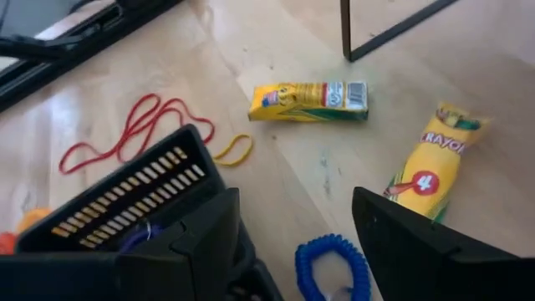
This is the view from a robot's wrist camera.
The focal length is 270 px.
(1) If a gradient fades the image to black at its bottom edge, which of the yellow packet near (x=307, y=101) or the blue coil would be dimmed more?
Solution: The blue coil
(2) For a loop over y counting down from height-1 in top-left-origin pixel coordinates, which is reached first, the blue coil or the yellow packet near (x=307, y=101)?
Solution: The blue coil
